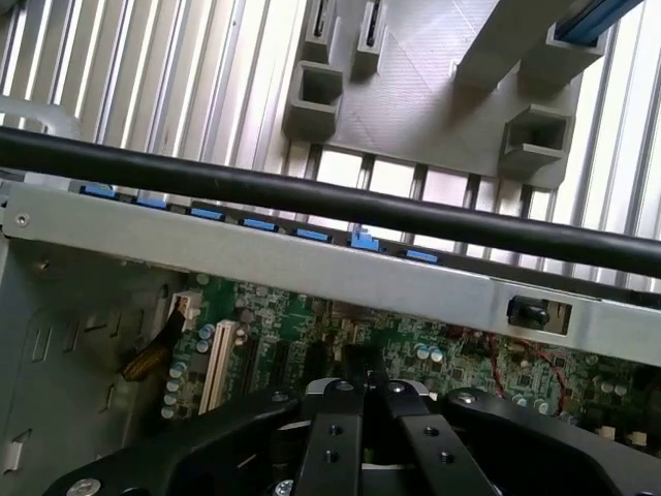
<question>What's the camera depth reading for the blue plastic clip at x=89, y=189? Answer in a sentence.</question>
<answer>In camera coordinates, the blue plastic clip at x=89, y=189 has a depth of 14.9 cm.</answer>
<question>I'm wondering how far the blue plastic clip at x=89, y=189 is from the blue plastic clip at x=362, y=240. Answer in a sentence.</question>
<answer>The segment joining the blue plastic clip at x=362, y=240 and the blue plastic clip at x=89, y=189 has a length of 10.4 cm.</answer>
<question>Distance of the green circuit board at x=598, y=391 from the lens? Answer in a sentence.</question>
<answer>From the viewpoint of this photo, the green circuit board at x=598, y=391 is 27.2 cm away.</answer>
